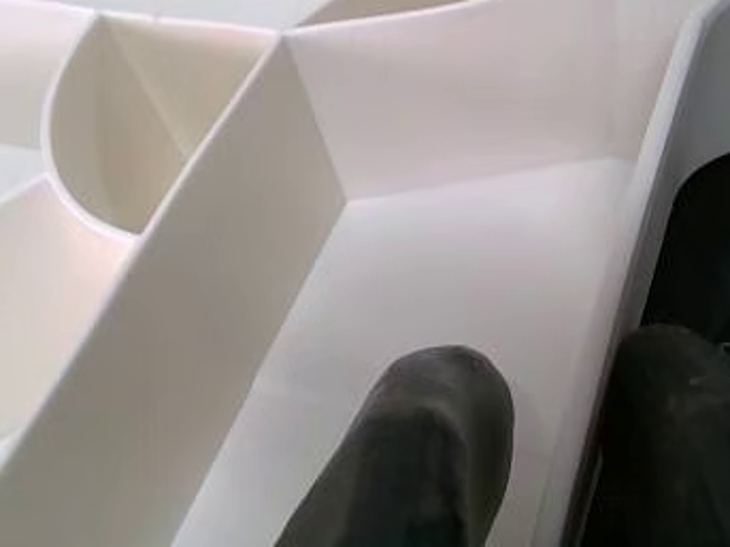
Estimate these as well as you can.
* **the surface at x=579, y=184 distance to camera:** 14.5 centimetres.
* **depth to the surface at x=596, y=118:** 13.9 centimetres.
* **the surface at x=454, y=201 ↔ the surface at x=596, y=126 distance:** 2.8 centimetres.
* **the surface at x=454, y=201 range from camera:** 15.2 centimetres.
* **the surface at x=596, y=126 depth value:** 14.0 centimetres.
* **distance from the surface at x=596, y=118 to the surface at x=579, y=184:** 1.2 centimetres.
